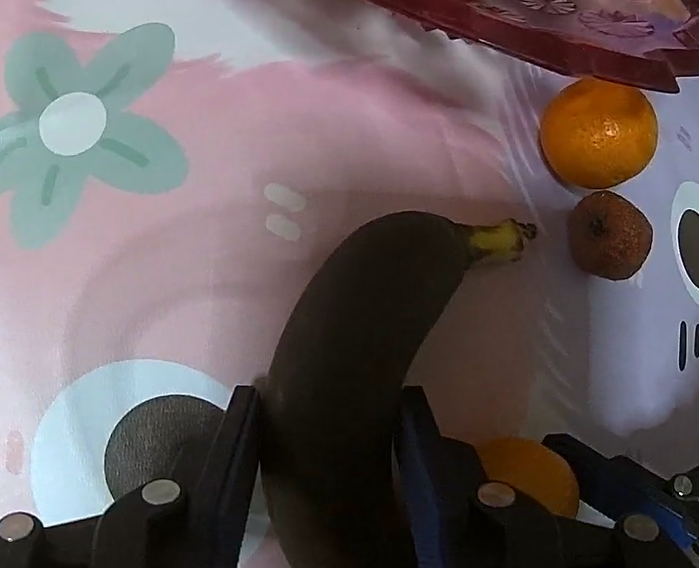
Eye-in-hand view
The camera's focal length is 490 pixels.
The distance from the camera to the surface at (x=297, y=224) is 13.8cm.
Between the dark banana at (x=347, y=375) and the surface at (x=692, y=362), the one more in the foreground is the dark banana at (x=347, y=375).
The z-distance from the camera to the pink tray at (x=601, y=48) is 9.7cm.
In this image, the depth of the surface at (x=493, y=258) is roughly 14.3cm.
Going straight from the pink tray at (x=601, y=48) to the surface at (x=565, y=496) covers 11.2cm.
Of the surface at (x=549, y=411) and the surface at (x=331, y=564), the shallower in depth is the surface at (x=331, y=564).
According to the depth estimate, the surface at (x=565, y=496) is 11.2cm from the camera.
